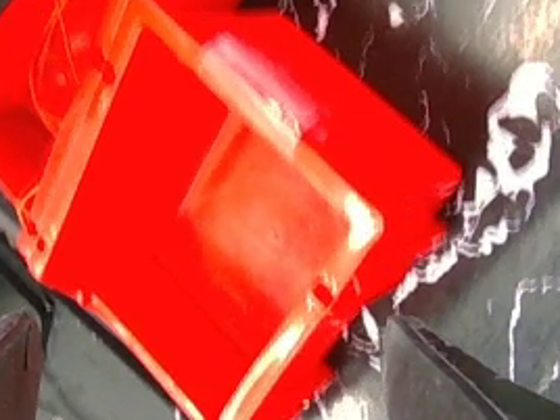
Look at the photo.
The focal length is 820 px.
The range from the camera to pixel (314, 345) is 0.282 meters.
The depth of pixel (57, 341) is 0.488 meters.
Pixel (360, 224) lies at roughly 0.239 meters from the camera.
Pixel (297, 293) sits 0.363 meters from the camera.
